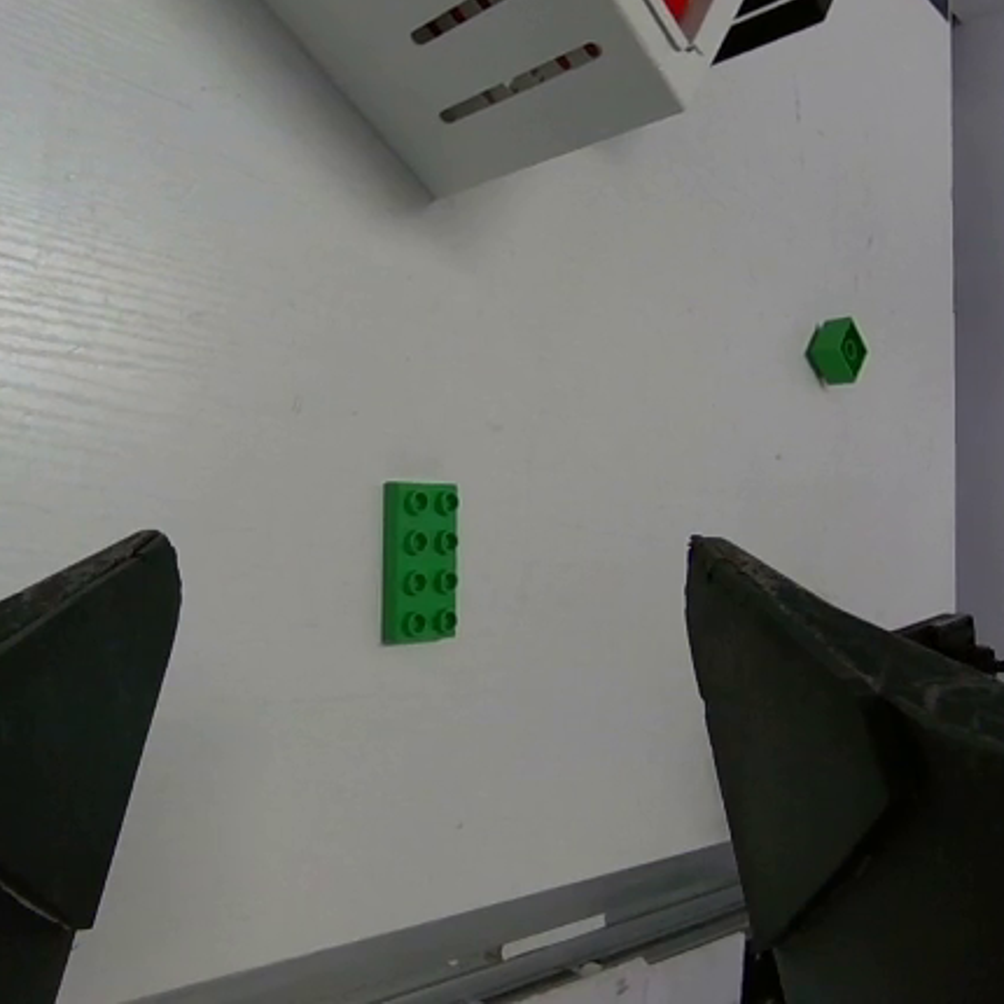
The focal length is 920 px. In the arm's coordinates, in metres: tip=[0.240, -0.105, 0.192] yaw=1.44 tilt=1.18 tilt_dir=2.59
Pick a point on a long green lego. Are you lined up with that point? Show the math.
Long green lego: pixel (419, 561)
Spot straight below the gripper: (33, 556)
Offset right in the image ≈ 0.145 m
Offset up in the image ≈ 0.000 m
Image right, in the arm's axes = (cos(yaw), sin(yaw)) = (cos(1.44), sin(1.44)) = (0.130, 0.991)
Image up, in the arm's axes = (-sin(yaw), cos(yaw)) = (-0.991, 0.130)
Move = offset right * image right + offset up * image up = 0.145 * (0.130, 0.991) + 0.000 * (-0.991, 0.130) = (0.019, 0.144) m
Goal = tip + move = (0.240, -0.105) + (0.019, 0.144) = (0.259, 0.039) m
Distance to move = sqrt(0.019^2 + 0.144^2) = 0.145 m
Lined up (within 0.02 m)? 0.145 >= 0.02, so no
